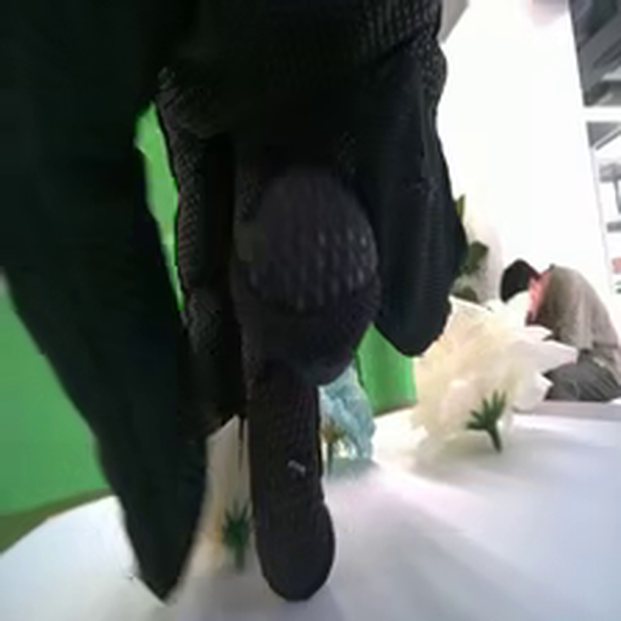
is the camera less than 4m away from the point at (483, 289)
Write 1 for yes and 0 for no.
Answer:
1
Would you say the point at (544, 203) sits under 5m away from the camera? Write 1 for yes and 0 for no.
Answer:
1
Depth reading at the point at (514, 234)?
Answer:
2.58m or so.
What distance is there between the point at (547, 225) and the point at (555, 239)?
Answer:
approx 0.09m
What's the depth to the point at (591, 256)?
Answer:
2.58m from the camera.
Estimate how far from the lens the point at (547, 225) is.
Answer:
Close to 2.57m.
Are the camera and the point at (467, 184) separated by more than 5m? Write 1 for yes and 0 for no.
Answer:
0
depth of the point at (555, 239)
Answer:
I'd estimate 2.57m.
